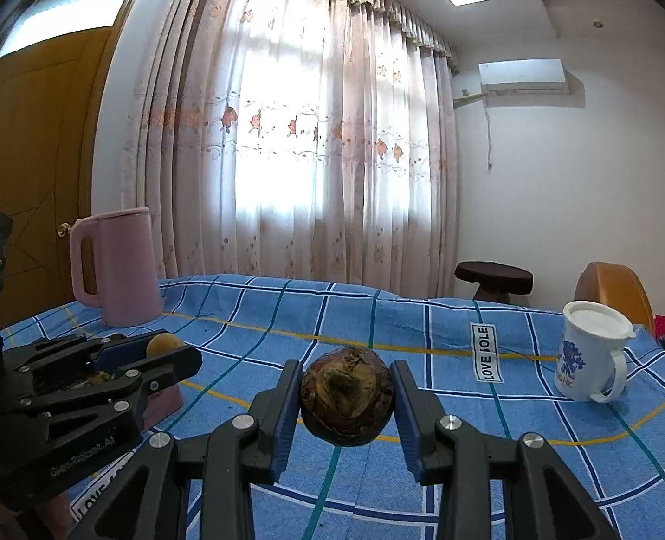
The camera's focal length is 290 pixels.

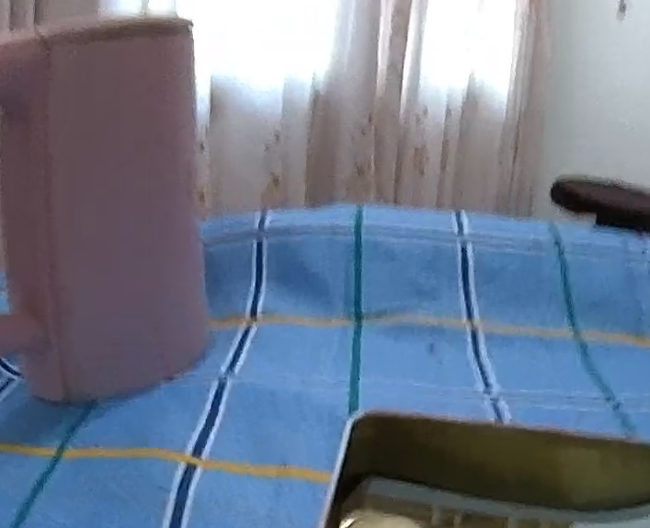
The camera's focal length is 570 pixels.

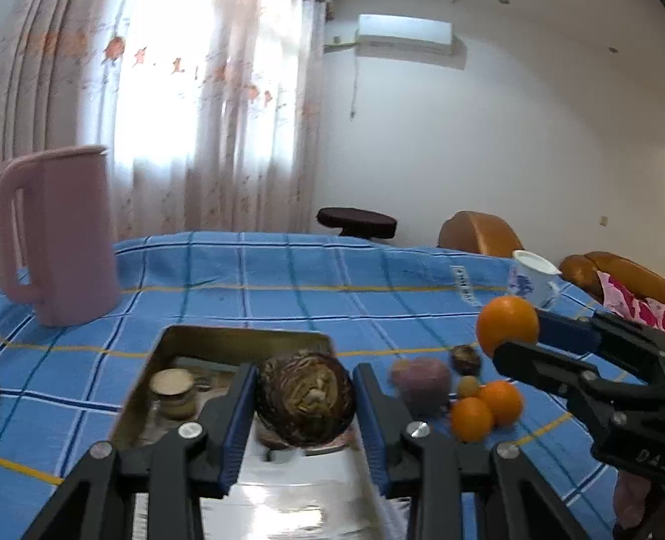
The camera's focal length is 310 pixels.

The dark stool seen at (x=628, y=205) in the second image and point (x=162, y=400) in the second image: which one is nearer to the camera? point (x=162, y=400) in the second image
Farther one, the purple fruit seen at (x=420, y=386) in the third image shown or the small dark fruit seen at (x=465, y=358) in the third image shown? the small dark fruit
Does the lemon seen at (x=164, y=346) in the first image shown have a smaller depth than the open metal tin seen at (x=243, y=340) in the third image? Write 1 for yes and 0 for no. 1
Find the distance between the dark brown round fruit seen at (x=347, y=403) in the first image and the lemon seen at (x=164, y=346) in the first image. 11.4 centimeters
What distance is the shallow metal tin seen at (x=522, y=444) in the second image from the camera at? 20.5 centimeters
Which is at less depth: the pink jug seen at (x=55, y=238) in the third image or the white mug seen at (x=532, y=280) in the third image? the pink jug
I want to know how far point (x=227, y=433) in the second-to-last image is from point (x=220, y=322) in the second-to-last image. 13.7 centimeters
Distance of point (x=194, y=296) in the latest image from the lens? 38.4 centimeters
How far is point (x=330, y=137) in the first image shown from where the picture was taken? 141.0 centimeters
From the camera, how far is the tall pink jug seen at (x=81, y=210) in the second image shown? 28.4 centimeters
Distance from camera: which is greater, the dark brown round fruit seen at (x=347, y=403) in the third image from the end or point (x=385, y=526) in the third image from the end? point (x=385, y=526) in the third image from the end
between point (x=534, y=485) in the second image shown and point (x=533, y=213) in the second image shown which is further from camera point (x=533, y=213) in the second image shown
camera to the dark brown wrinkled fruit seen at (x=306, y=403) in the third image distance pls 9.5 centimeters
